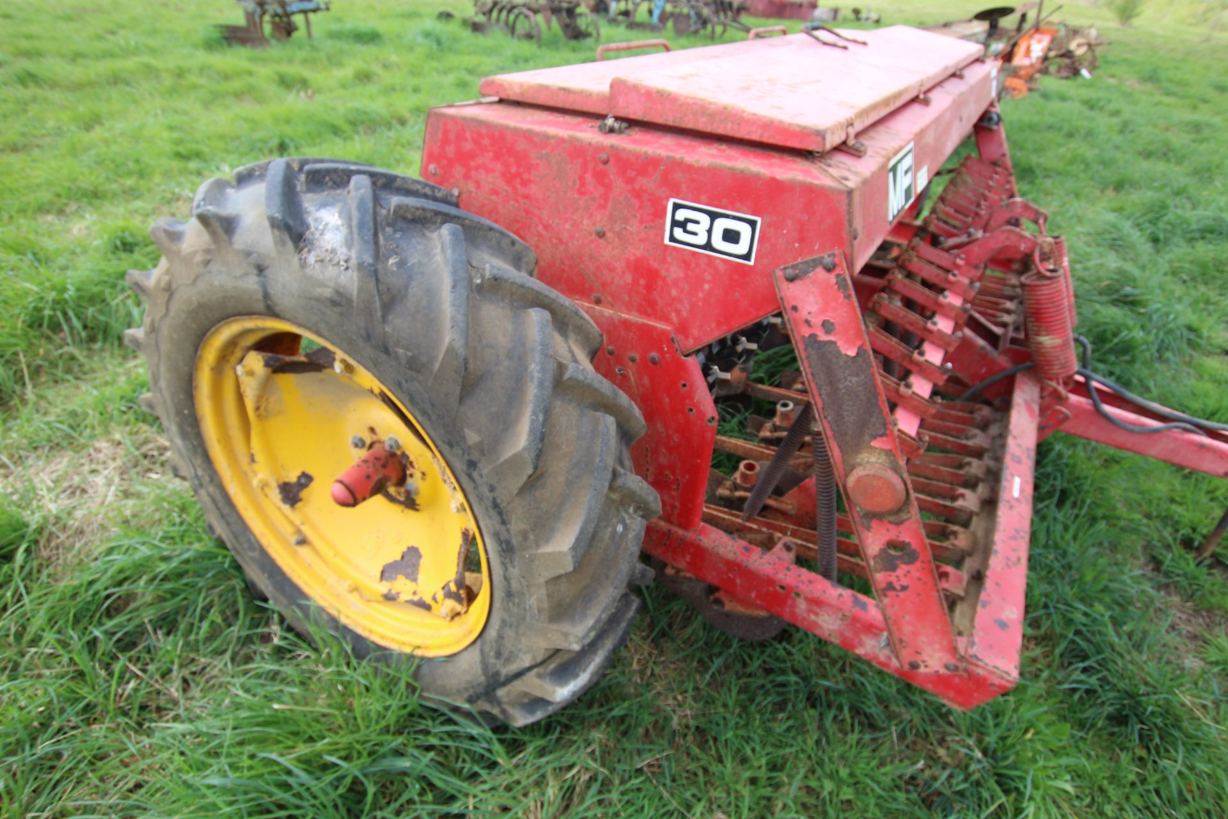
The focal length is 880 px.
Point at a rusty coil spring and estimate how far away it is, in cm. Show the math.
Pixel: (1049, 324)
Endpoints: (1040, 270), (1059, 382)
Size in pixels = sqrt((1059 - 1040)^2 + (382 - 270)^2) = 114 px
Real size: about 31.8 cm
Depth = focal length * real size / size in pixels = 880 * 31.8 / 114 = 245.5 cm
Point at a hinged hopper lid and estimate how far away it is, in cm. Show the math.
Pixel: (754, 85)
Endpoints: (481, 92), (982, 52)
Size in pixels = sqrt((982 - 481)^2 + (92 - 52)^2) = 503 px
Real size: about 110.5 cm
Depth = focal length * real size / size in pixels = 880 * 110.5 / 503 = 193.3 cm
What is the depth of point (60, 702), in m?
1.94
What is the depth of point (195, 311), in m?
1.72
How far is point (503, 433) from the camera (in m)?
1.49
